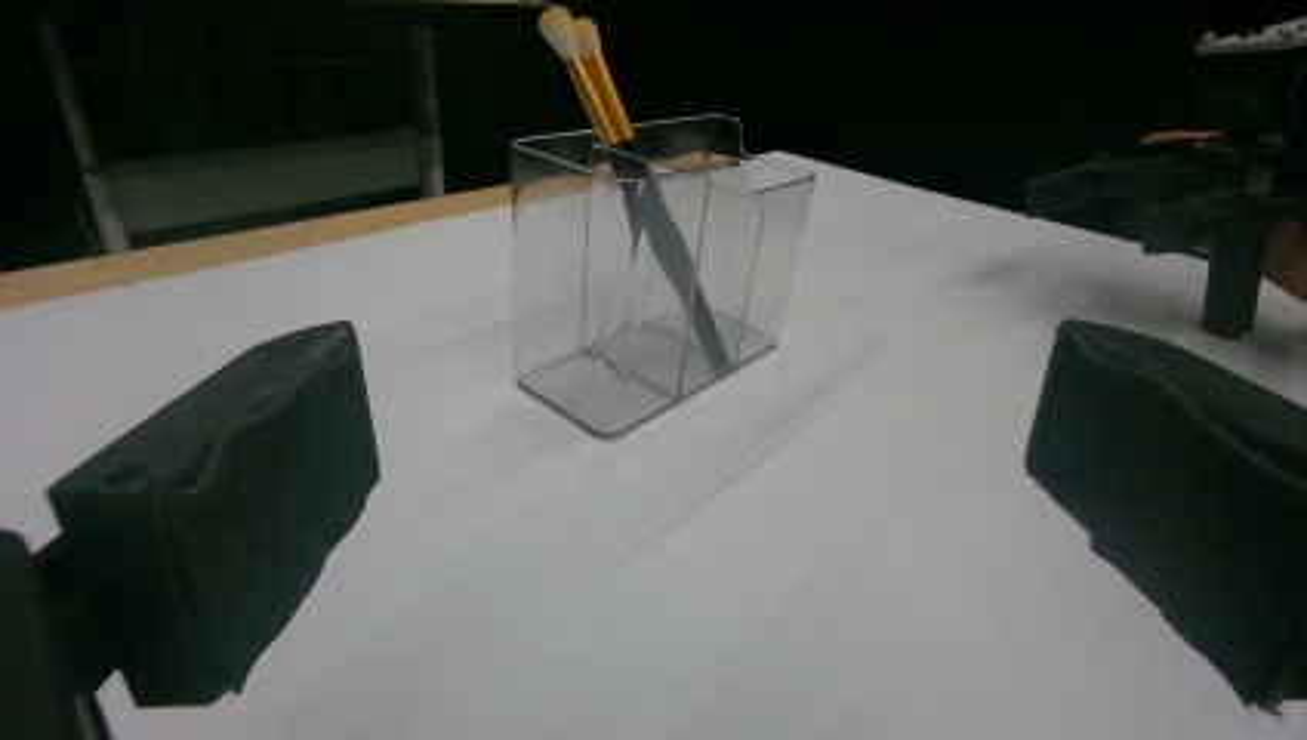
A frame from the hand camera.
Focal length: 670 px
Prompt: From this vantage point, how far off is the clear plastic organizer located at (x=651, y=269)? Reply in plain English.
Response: It's 23.8 centimeters away.

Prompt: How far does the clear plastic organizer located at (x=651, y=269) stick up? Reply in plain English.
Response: Its top is 9.9 centimeters up.

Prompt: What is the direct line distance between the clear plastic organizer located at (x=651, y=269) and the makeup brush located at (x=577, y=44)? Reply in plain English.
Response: Roughly 8.8 centimeters in a straight line.

